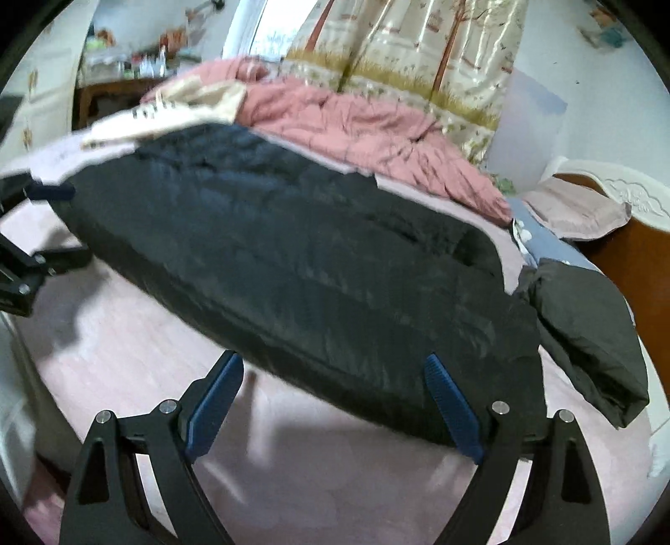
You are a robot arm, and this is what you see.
I'm trying to figure out if the surface at (495, 450) or the surface at (191, 247) is closer to the camera. Which?
The surface at (495, 450) is nearer.
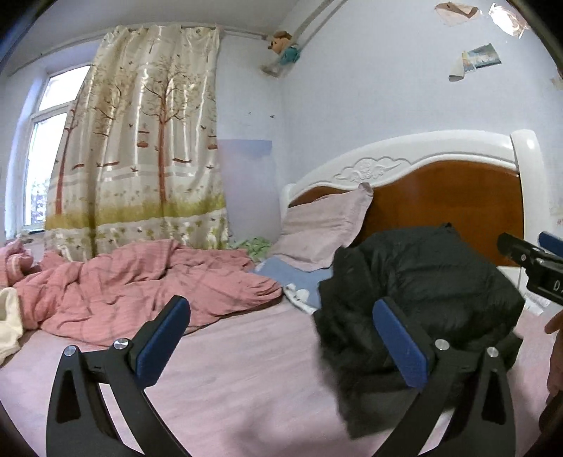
I'm trying to figure out if the surface at (448, 230) or the surface at (428, 129) is closer to the camera. Which?
The surface at (448, 230) is nearer.
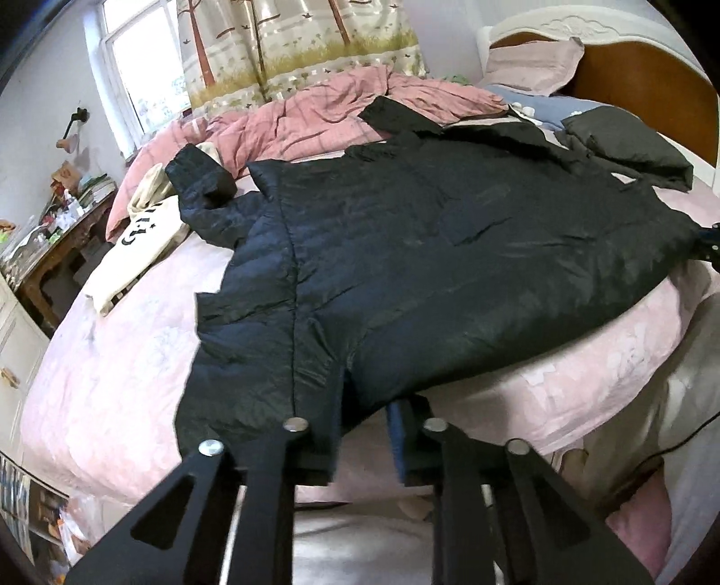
I'm trying to figure out if the surface at (211, 101) or the surface at (496, 420) is closer to the camera. Which?
The surface at (496, 420) is nearer.
